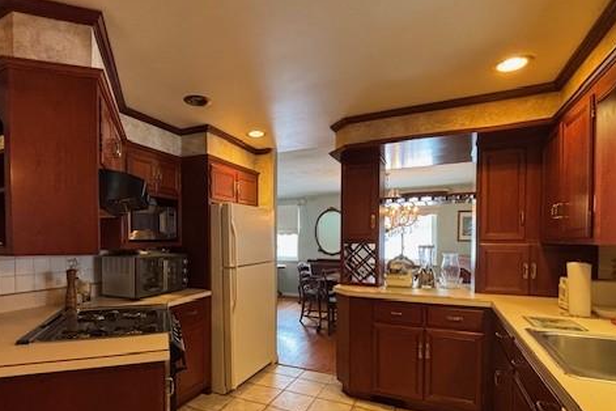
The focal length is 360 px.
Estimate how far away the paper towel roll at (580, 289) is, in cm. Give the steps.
Opposite edges: (579, 262), (579, 317)
True span ≈ 29.9 cm
Apparent span = 317 - 262 = 55 px
Depth = focal length × true span / apparent span = 360 × 29.9 / 55 = 195.7 cm
